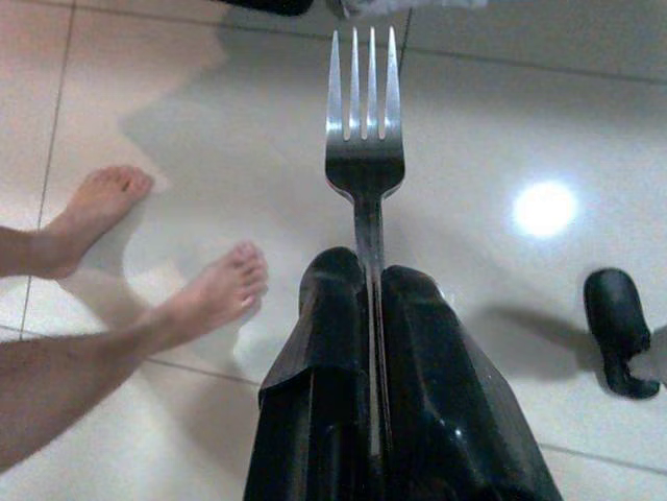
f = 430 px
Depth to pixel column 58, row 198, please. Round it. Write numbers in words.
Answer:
Seventy-five centimetres
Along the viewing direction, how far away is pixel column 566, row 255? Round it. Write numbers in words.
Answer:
Sixty-six centimetres
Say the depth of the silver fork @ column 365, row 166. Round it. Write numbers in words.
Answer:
Twelve centimetres
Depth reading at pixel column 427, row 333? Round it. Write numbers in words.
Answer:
Seven centimetres
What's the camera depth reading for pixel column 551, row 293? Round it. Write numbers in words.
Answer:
Sixty-six centimetres
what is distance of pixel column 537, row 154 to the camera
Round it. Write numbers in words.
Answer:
Sixty-six centimetres
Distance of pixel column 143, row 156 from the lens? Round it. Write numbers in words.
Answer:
Seventy-three centimetres
